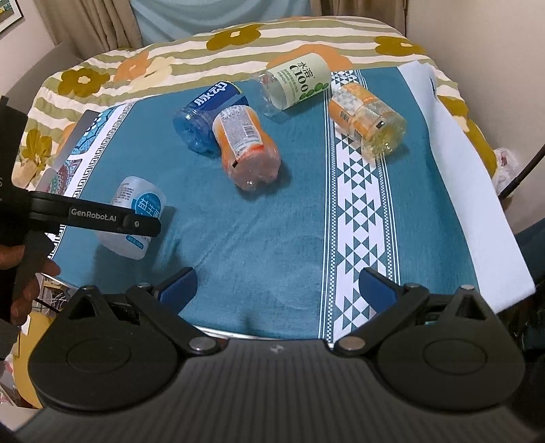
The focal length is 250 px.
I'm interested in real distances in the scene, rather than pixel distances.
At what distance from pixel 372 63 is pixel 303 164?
2.109 ft

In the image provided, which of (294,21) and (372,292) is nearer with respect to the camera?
(372,292)

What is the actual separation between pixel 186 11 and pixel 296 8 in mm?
682

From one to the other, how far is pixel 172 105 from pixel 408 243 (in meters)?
0.429

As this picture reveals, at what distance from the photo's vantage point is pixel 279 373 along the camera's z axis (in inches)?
1.83

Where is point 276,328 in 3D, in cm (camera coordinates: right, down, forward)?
(0.0, 9.9, 19.6)

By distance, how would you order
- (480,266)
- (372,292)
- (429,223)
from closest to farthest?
(372,292), (480,266), (429,223)

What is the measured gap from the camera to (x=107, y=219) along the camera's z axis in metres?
0.157

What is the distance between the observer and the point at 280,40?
848mm

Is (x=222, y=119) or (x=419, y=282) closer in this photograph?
(x=419, y=282)

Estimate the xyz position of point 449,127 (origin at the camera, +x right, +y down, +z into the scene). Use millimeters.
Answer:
(178, -84, 207)

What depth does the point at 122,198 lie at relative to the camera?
0.223 metres

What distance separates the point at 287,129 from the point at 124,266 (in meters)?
0.262

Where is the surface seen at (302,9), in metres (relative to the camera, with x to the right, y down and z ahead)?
(0.159, -1.210, 1.185)

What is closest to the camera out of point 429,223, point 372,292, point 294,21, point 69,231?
point 372,292

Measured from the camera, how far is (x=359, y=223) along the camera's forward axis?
23.4cm

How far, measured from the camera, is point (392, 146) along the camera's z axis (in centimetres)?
26.0

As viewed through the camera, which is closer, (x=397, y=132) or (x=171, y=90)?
(x=397, y=132)

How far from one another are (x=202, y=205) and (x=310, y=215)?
0.118 meters

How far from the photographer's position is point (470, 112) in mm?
672

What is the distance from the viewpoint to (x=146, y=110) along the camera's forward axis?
42.2 cm

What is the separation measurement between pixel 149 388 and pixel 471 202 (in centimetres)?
23.3

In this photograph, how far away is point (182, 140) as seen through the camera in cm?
34.4
